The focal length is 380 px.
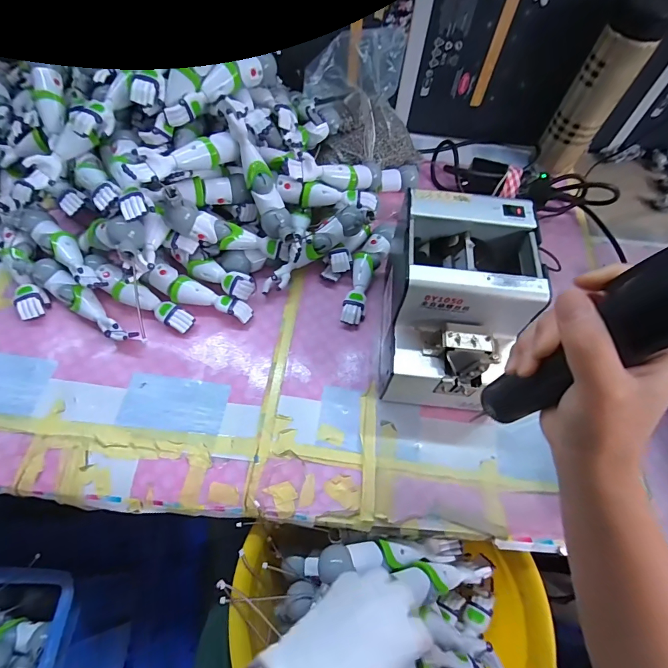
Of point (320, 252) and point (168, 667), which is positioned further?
point (168, 667)

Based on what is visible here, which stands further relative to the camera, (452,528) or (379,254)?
(379,254)

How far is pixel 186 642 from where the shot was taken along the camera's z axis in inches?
27.12

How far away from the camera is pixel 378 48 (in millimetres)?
531

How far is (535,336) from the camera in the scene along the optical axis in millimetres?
243

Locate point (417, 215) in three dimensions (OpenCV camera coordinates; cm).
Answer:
(8.0, -11.3, 36.5)

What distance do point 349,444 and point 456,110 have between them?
1.806ft

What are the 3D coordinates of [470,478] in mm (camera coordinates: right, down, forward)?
(141, 150, 395)

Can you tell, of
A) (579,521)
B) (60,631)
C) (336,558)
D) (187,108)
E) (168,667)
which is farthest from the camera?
(168,667)

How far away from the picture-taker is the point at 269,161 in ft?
1.578

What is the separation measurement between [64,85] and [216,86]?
21.0 cm

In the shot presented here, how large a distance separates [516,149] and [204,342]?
1.910ft

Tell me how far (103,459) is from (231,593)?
17.9cm

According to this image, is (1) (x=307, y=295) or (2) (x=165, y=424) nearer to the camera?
(2) (x=165, y=424)

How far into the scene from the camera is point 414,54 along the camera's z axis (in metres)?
0.552

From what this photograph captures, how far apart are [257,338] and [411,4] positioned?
476 millimetres

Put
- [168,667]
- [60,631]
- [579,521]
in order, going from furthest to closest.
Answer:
[168,667] > [60,631] > [579,521]

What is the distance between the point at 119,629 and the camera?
0.621m

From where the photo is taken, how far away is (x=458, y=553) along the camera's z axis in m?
0.399

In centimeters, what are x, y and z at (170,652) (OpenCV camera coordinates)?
(-28.4, 55.4, 66.4)

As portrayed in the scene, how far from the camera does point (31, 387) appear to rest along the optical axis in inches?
16.01

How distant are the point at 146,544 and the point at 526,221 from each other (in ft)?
2.614

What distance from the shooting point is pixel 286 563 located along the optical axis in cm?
40.4
